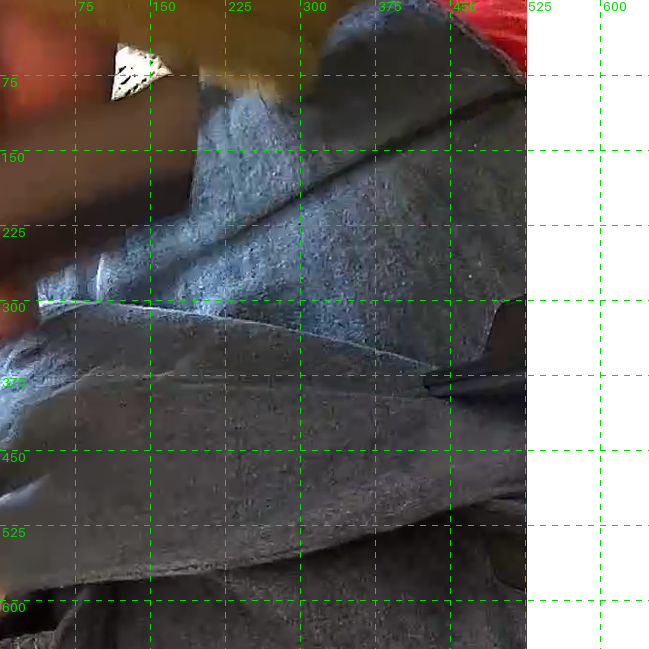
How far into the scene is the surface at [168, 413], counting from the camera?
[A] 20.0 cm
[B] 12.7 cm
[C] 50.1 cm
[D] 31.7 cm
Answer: [B] 12.7 cm
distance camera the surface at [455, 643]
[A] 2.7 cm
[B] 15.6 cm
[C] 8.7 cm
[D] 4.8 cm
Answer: [C] 8.7 cm
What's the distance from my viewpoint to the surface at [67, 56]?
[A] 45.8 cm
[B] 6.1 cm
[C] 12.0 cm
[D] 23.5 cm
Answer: [C] 12.0 cm
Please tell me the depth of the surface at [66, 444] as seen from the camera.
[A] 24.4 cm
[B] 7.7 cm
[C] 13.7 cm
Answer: [C] 13.7 cm
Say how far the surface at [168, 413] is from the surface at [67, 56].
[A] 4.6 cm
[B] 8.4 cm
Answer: [B] 8.4 cm
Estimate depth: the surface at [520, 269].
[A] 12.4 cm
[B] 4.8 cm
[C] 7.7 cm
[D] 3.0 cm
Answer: [A] 12.4 cm
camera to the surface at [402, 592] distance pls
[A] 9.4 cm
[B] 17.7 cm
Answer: [A] 9.4 cm
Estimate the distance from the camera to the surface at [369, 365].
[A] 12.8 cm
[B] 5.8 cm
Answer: [A] 12.8 cm
